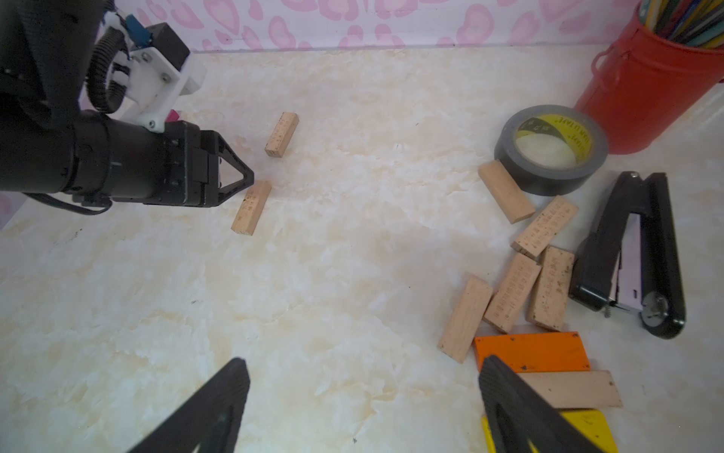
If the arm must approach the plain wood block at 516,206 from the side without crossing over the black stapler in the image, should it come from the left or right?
left
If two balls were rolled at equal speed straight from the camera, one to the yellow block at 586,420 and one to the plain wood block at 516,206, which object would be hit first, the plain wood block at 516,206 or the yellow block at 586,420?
the yellow block
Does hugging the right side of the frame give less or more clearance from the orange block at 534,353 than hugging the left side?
less
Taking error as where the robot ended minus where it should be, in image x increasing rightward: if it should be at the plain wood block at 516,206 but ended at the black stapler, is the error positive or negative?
positive
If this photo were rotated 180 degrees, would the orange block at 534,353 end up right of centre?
no
